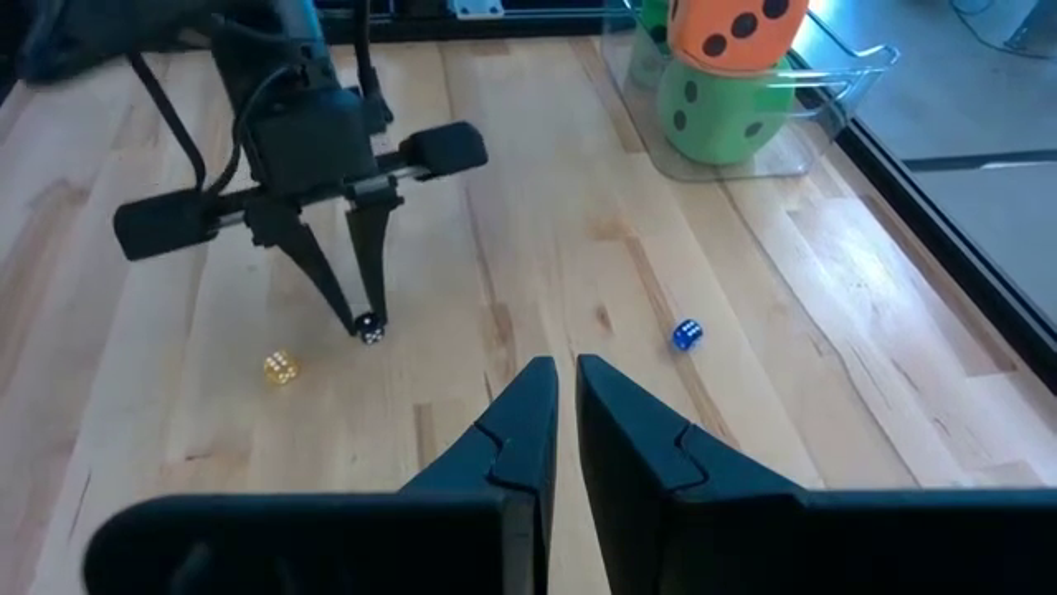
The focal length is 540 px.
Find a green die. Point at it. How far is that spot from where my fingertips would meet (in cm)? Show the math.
Where the fingertips would meet: at (576, 389), depth: about 10.9 cm
Green die: at (720, 113), depth: about 42.2 cm
Ahead = object depth - fingertip depth = 42.2 - 10.9 = 31.3 cm
Right of the fingertips: about 14.4 cm
Down from the fingertips: about -16.3 cm
Total distance = sqrt(ahead^2 + right^2 + down^2) = sqrt(31.3^2 + 14.4^2 + (-16.3)^2) = 38.1 cm
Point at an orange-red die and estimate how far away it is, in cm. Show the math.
Location: (732, 35)
Edges: (669, 38), (793, 38)
Size in pixels = 793 - 669 = 124 px
Actual size: about 8.5 cm
Depth = focal length * actual size / size in pixels = 540 * 8.5 / 124 = 37.0 cm
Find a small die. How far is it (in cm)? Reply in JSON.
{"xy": [687, 333], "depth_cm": 34.1}
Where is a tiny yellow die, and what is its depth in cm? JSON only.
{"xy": [281, 364], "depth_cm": 31.7}
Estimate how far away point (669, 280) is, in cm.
38.3
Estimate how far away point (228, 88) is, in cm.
26.1
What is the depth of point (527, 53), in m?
0.56
